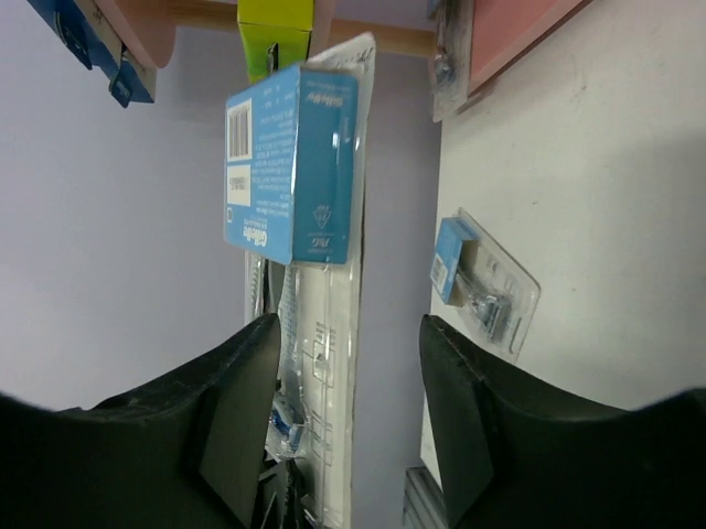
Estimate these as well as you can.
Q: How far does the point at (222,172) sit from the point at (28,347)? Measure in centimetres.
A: Approximately 33.9 cm.
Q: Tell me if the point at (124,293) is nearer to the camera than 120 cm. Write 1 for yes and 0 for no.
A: 1
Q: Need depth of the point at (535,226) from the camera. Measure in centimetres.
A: Approximately 36.1 cm.
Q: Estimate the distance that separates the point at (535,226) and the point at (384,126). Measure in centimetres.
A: Approximately 33.0 cm.
